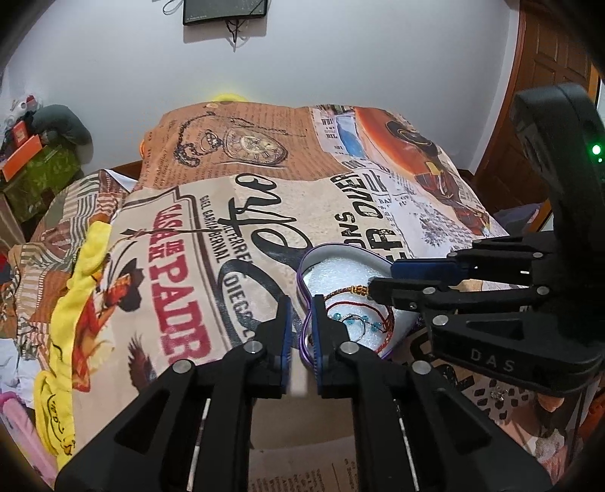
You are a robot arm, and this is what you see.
What is the direct line distance between the spot at <406, 107> and the purple heart-shaped tin at pixel <307, 261>? A rough figure will do.
About 1.57 m.
distance from the spot at <218, 81> to the bedspread at pixel <212, 235>? A rough figure will do.
About 1.14 m.
Do you think the bedspread at pixel <212, 235> or the spot at <231, 290> is closer to the camera?
The spot at <231, 290>.
Check whether the distance from the camera to the purple heart-shaped tin at pixel <307, 261> is below 0.1 m. True or false?
False.
What is the distance between the spot at <134, 313> and the spot at <299, 308>, measured point to point? A rough figure will do.
About 0.14 m.
What's the distance to the spot at <134, 313> from the camera position? A rough figure will do.
About 0.15 m.
Check if the spot at <406, 107> is closer to camera than the spot at <347, 162>. True or false?
False.
